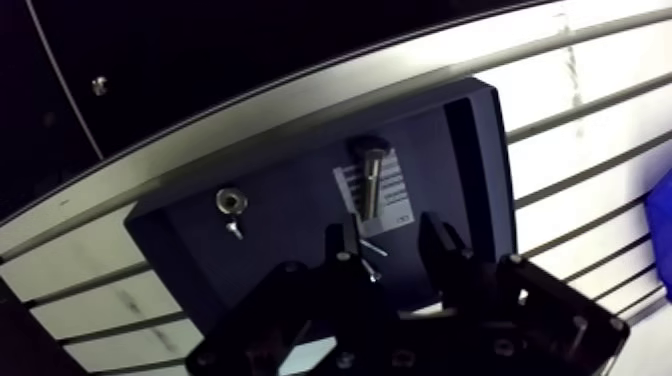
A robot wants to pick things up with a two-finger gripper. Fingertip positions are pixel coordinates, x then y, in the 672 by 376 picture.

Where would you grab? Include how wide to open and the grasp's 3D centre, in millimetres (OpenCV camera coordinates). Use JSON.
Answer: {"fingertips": [[338, 175], [398, 182]], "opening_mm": 34, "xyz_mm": [26, -7, 211]}

